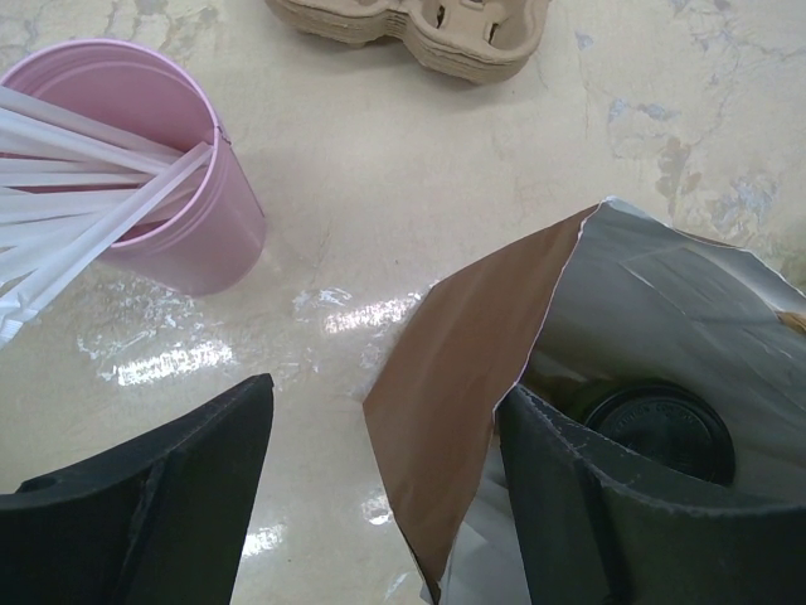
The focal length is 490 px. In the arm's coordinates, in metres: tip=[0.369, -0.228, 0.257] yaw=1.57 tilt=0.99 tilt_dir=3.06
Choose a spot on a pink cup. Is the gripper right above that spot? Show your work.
Pink cup: pixel (116, 82)
Where the gripper would land: (360, 382)
Error right in the image ≈ -0.137 m
Error up in the image ≈ 0.162 m
Image right, in the arm's axes = (cos(yaw), sin(yaw)) = (cos(1.57), sin(1.57)) = (0.001, 1.000)
Image up, in the arm's axes = (-sin(yaw), cos(yaw)) = (-1.000, 0.001)
Move = error right × image right + error up × image up = -0.137 × (0.001, 1.000) + 0.162 × (-1.000, 0.001) = (-0.162, -0.137) m
Target = tip + move = (0.369, -0.228) + (-0.162, -0.137) = (0.207, -0.365) m
Length of the move = √((-0.162)² + (-0.137)²) = 0.212 m
Lined up (within 0.02 m)? 0.212 ≥ 0.02, so no
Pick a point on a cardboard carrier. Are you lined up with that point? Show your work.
Cardboard carrier: pixel (457, 49)
Where the gripper would land: (360, 382)
Error right in the image ≈ 0.065 m
Error up in the image ≈ 0.239 m
Image right, in the arm's axes = (cos(yaw), sin(yaw)) = (cos(1.57), sin(1.57)) = (0.001, 1.000)
Image up, in the arm's axes = (-sin(yaw), cos(yaw)) = (-1.000, 0.001)
Move = error right × image right + error up × image up = 0.065 × (0.001, 1.000) + 0.239 × (-1.000, 0.001) = (-0.239, 0.065) m
Target = tip + move = (0.369, -0.228) + (-0.239, 0.065) = (0.130, -0.163) m
Length of the move = √((-0.239)² + 0.065²) = 0.248 m
Lined up (within 0.02 m)? 0.248 ≥ 0.02, so no
